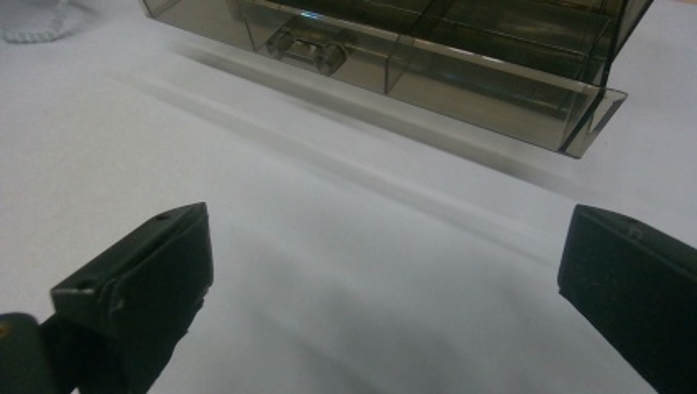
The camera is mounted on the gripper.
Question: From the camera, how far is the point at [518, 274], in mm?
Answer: 141 mm.

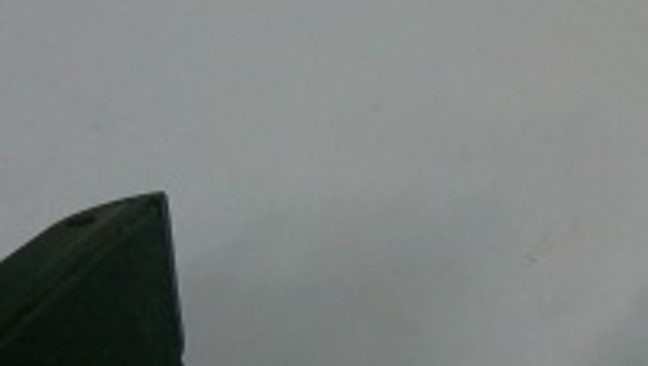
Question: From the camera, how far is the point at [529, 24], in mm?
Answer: 195 mm.

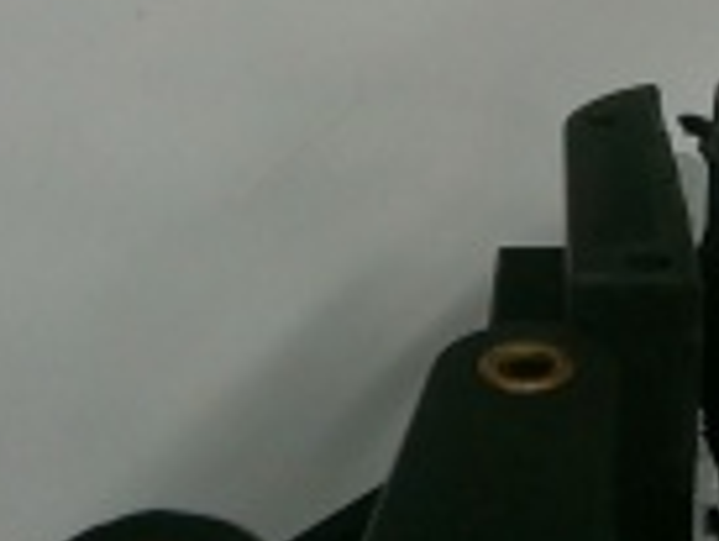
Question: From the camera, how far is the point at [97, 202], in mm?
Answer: 184 mm.

